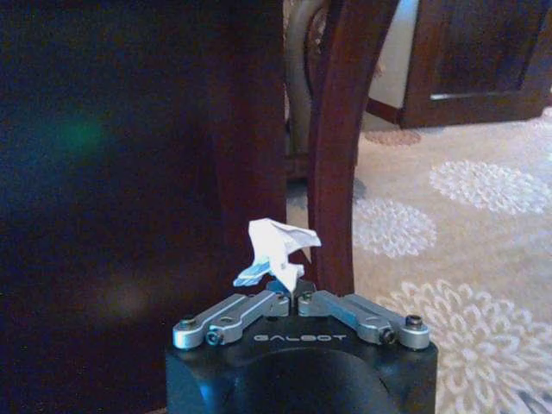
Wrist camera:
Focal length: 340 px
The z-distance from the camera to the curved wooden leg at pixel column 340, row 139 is 47 cm.
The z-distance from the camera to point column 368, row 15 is 37 cm.
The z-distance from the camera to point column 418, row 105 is 186 cm.
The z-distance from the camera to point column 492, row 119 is 194 cm.
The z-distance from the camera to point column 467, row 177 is 140 cm.
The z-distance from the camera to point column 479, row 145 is 168 cm.
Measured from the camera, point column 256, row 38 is 66 cm away.
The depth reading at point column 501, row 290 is 87 cm.
